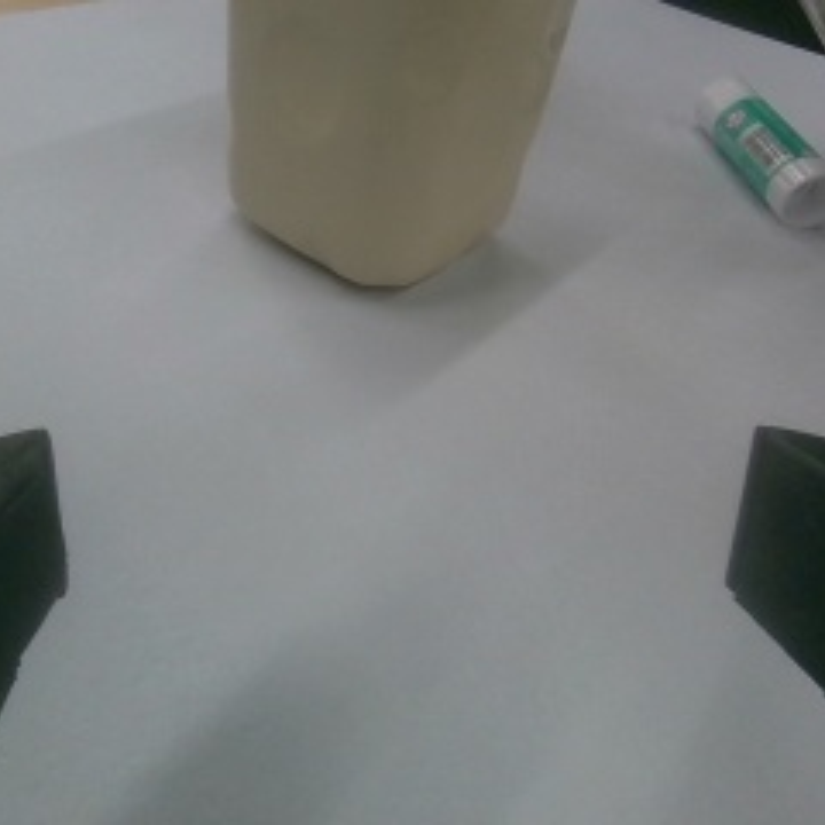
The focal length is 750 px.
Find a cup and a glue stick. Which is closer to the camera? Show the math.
Cup: at (386, 132), depth ≈ 19.7 cm
Glue stick: at (771, 152), depth ≈ 31.6 cm
Comparison: 19.7 < 31.6
Closer: cup
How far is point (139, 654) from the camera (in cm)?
15.0
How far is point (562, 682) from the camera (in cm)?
15.6
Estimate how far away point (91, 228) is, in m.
0.25
